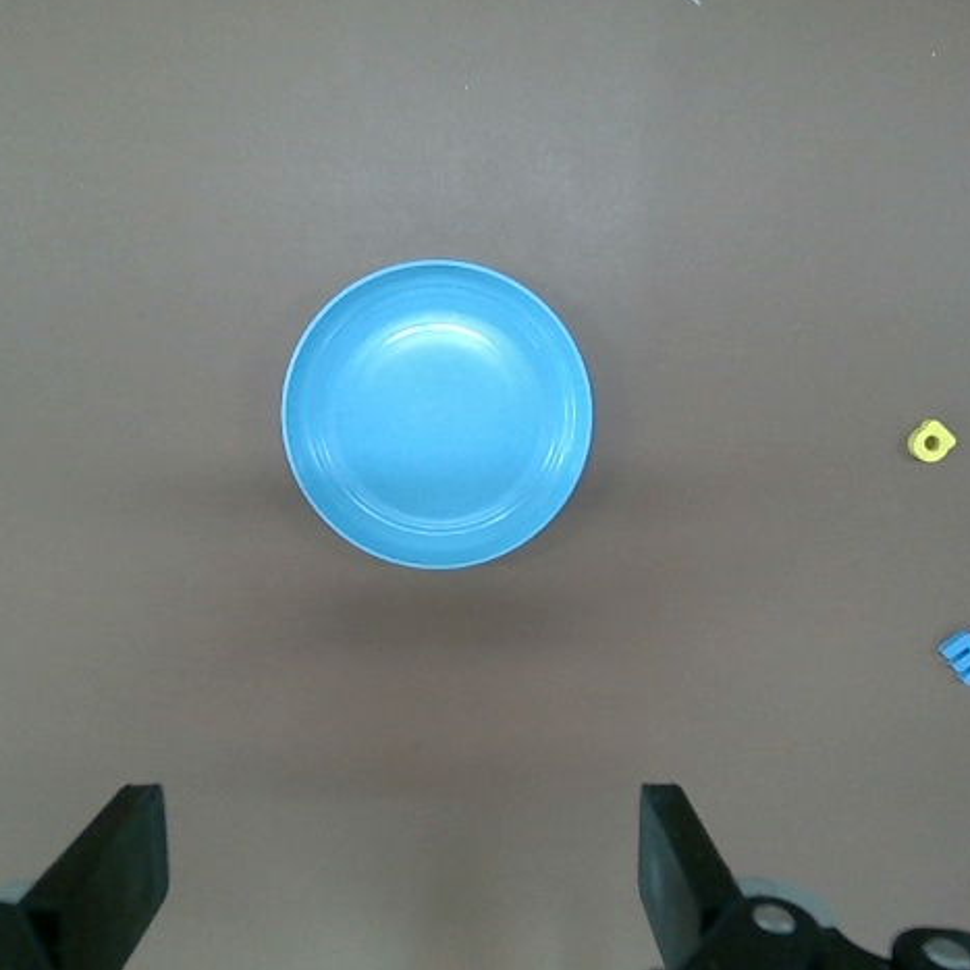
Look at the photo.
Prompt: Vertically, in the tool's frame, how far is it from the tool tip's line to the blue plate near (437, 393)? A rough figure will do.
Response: 0.10 metres up

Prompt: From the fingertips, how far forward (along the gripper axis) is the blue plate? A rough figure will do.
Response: 0.37 metres

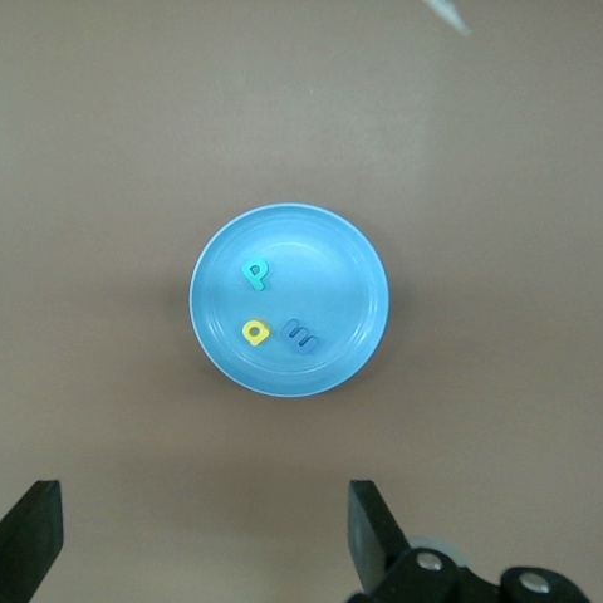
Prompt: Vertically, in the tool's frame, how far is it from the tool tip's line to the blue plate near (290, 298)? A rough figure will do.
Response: 0.04 metres up

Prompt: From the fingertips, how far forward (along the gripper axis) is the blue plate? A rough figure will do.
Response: 0.35 metres

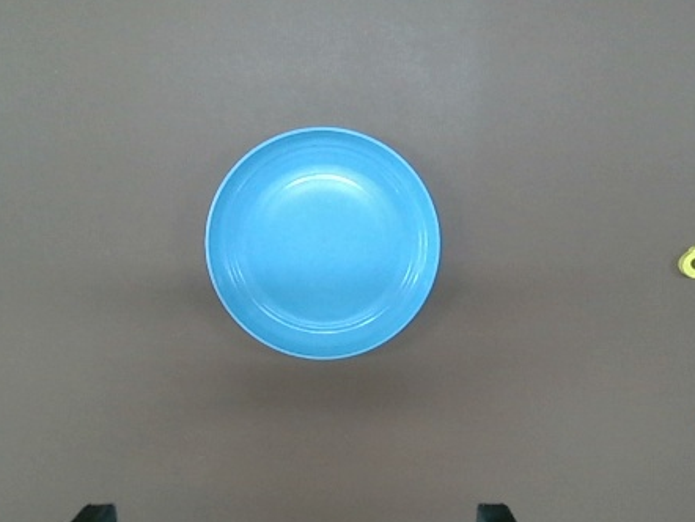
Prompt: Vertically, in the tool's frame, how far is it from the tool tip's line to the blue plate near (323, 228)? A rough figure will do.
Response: 0.08 metres up

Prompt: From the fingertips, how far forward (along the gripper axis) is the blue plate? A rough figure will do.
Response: 0.37 metres

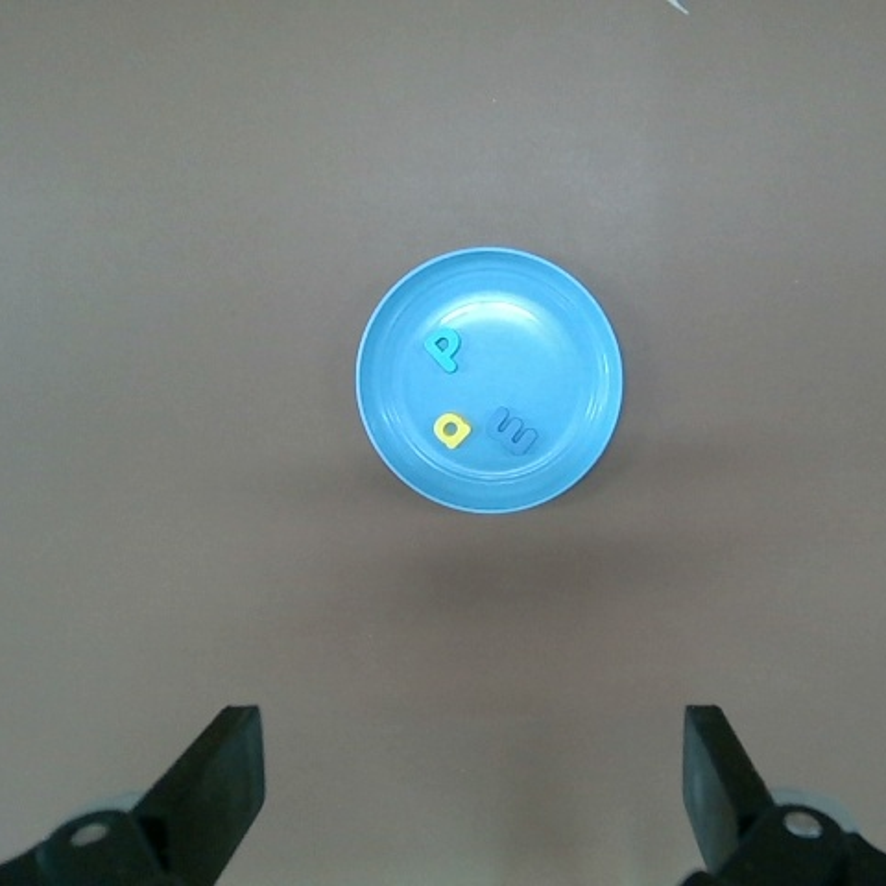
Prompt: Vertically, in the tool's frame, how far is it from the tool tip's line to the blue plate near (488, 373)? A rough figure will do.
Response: 0.09 metres up

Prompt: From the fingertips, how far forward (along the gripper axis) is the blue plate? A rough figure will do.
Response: 0.39 metres

